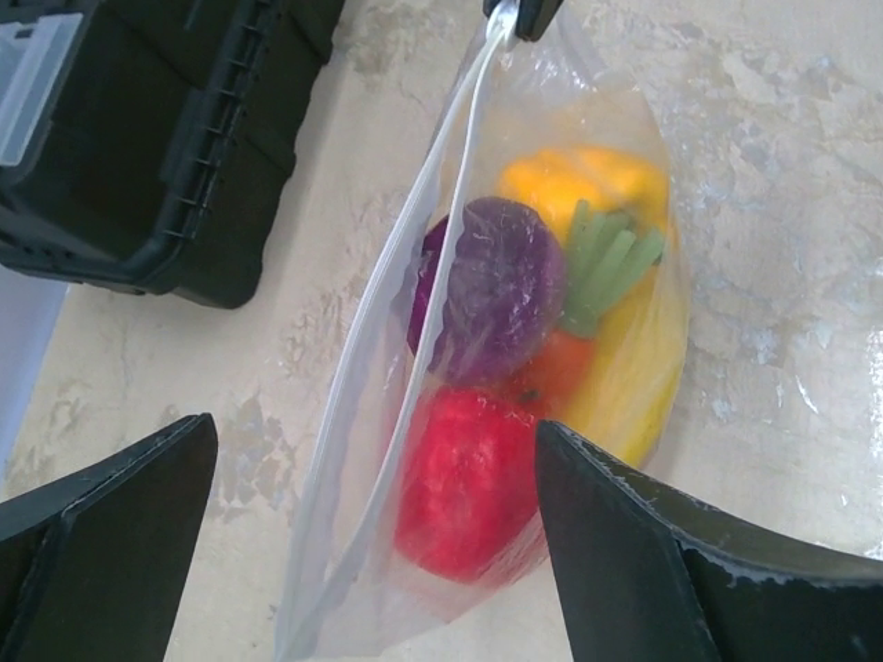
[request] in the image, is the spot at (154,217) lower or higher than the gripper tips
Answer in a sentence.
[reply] The spot at (154,217) is higher in the image.
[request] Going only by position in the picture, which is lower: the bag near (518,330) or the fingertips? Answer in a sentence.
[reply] The fingertips are lower in the picture.
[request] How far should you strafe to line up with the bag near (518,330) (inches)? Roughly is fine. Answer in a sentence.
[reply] Taken left-right from the claw, the bag near (518,330) is located 2 inches right.
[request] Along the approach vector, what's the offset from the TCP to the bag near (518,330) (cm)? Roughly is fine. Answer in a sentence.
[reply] The axial distance from the jaws to the bag near (518,330) is 7 centimetres.
